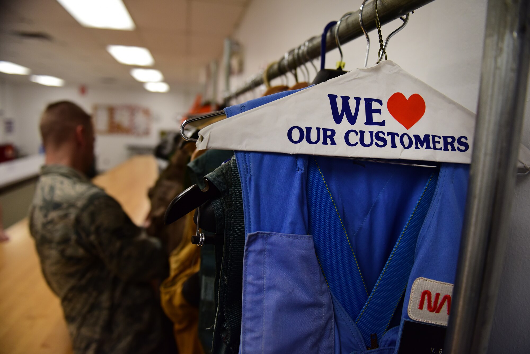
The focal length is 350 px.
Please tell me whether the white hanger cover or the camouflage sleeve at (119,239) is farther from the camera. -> the camouflage sleeve
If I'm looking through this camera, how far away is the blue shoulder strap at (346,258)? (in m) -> about 0.435 metres
